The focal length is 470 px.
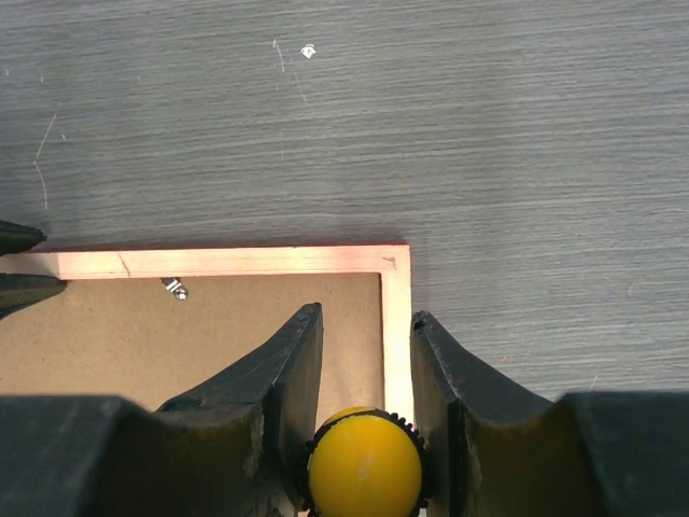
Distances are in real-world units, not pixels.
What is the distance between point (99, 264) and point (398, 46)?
0.683ft

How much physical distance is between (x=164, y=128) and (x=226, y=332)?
12.5 centimetres

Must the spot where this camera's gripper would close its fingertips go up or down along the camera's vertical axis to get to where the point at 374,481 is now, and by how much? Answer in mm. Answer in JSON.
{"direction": "down", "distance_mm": 22}

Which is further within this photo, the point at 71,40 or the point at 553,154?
the point at 71,40

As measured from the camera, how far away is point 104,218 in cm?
28.6

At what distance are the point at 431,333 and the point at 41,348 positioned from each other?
0.26 m

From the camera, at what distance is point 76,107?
28.4 centimetres

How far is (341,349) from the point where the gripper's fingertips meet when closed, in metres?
0.13

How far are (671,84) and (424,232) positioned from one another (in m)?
0.16

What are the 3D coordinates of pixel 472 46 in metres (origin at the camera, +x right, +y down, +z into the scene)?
(0.073, -0.120, 0.260)

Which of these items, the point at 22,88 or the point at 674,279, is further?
the point at 22,88

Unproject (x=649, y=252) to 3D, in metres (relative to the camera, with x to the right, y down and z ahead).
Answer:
(0.178, -0.003, 0.258)

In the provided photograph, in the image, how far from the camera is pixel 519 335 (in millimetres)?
268

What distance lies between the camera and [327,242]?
0.904 feet

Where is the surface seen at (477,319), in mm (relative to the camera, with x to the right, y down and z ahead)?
(79, 36, 269)

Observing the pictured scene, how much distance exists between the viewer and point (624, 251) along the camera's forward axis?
25.9 cm

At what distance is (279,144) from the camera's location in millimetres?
274

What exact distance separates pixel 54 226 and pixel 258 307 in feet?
0.44

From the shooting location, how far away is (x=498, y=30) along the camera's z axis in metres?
0.26

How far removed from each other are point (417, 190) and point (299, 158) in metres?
0.07

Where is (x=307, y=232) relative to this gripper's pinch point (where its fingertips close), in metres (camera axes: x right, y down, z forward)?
(-0.028, -0.035, 0.127)

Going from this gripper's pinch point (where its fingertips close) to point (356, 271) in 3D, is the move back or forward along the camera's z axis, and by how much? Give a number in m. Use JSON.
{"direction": "forward", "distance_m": 0.107}

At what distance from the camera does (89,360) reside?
28.3 cm

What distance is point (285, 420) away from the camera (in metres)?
0.09
